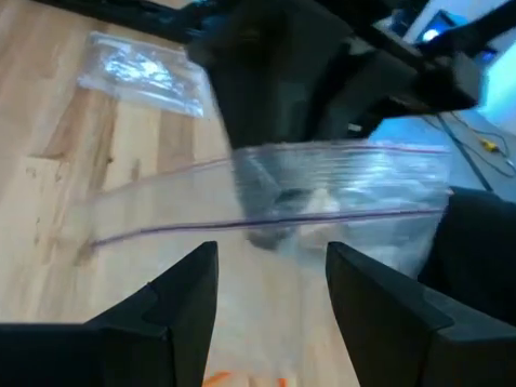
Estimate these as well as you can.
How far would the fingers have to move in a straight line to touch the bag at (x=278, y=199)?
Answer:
It's 0.9 in.
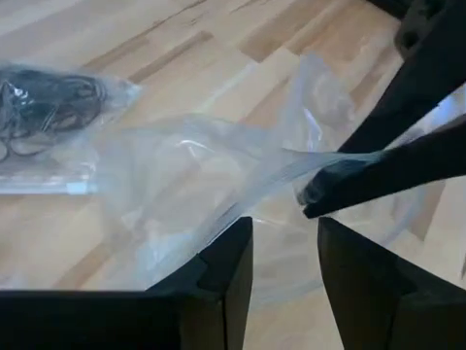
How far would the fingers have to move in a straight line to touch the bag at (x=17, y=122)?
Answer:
It's 11.0 in.
